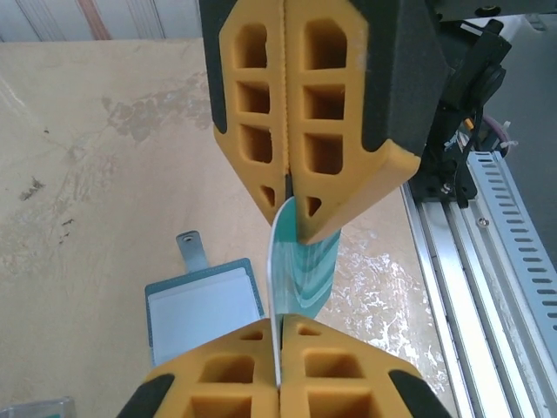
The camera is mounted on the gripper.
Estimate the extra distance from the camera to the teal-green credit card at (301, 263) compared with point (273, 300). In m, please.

0.032

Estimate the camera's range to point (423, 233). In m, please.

0.358

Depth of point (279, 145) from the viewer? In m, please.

0.088

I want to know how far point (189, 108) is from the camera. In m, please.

0.473

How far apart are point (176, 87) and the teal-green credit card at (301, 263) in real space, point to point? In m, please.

0.466

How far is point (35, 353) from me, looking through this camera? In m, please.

0.298

